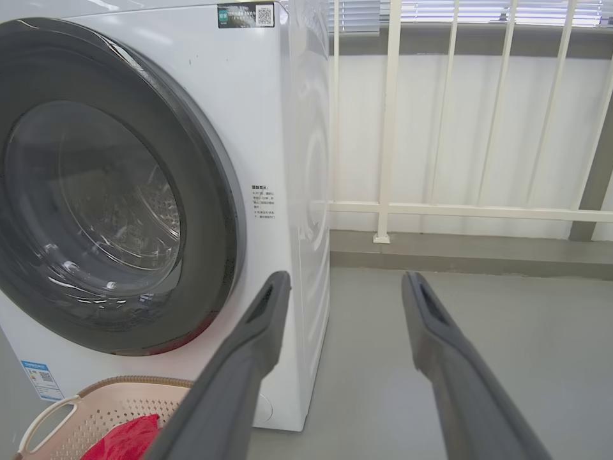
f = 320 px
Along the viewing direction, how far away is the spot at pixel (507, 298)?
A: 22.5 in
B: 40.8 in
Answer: B
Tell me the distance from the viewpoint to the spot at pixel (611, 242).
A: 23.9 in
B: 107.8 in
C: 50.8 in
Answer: C
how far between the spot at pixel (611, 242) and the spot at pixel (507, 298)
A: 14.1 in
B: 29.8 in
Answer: B
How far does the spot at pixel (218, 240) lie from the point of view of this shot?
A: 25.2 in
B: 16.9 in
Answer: B
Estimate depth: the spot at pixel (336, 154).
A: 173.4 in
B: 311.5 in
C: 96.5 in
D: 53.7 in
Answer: D
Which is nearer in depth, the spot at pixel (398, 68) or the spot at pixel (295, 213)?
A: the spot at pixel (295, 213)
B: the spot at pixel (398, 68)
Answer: A
